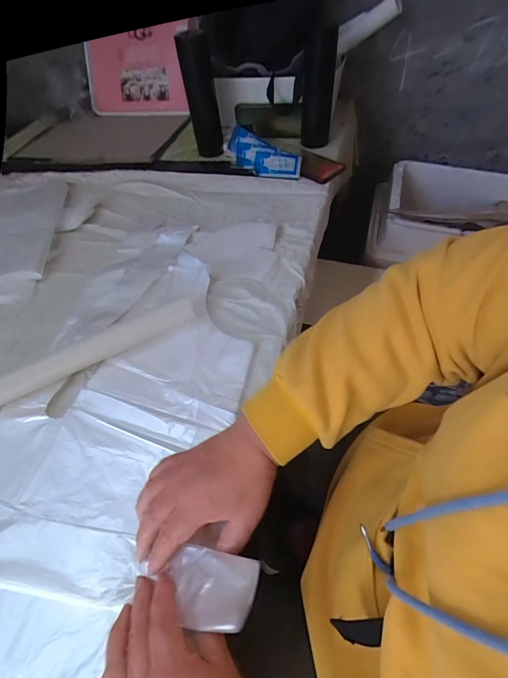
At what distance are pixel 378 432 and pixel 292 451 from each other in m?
0.140

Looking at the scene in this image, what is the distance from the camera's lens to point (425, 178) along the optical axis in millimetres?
950

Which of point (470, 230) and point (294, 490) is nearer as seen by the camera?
point (294, 490)

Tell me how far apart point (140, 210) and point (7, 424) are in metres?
0.460

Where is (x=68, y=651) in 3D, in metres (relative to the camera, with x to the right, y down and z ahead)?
(-0.163, 0.275, 0.321)

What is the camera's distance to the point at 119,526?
1.232 ft

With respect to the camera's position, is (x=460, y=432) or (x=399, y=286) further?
(x=399, y=286)

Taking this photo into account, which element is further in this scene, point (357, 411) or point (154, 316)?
point (154, 316)

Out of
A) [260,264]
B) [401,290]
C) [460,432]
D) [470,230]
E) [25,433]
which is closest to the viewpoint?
[460,432]

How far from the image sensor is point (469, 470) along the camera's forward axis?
212 mm

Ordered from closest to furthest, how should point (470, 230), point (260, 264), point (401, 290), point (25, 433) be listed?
point (401, 290) → point (25, 433) → point (260, 264) → point (470, 230)

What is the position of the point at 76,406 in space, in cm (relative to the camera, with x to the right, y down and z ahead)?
(-22.4, 8.4, 46.0)

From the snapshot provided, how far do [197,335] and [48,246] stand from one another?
1.197 feet

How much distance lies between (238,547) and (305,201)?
1.913 feet

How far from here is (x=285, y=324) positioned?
51.7cm

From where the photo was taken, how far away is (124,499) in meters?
0.392

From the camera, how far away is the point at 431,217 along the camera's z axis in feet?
2.608

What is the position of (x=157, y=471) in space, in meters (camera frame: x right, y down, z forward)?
(-0.099, 0.135, 0.373)

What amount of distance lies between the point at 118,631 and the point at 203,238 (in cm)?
53.9

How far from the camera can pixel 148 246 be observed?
637 millimetres

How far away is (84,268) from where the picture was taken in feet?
2.082

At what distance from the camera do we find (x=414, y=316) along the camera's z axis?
300mm

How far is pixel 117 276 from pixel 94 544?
39.2 cm
